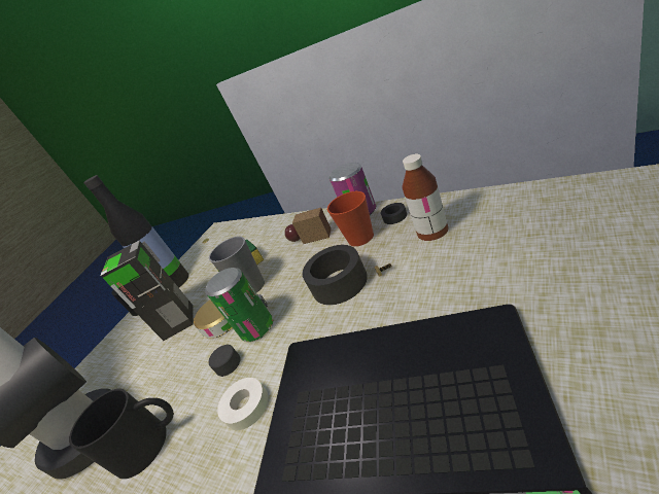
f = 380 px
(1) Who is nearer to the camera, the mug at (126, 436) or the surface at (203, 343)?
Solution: The mug at (126, 436)
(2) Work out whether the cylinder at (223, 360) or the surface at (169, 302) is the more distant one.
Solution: The surface at (169, 302)
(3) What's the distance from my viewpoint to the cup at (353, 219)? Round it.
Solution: 71 cm
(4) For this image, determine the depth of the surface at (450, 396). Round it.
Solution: 43 cm
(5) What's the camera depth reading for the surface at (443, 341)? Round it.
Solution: 49 cm
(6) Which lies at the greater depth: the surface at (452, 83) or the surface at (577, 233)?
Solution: The surface at (452, 83)
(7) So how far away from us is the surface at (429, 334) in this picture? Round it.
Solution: 51 cm
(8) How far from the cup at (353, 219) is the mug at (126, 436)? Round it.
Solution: 49 cm
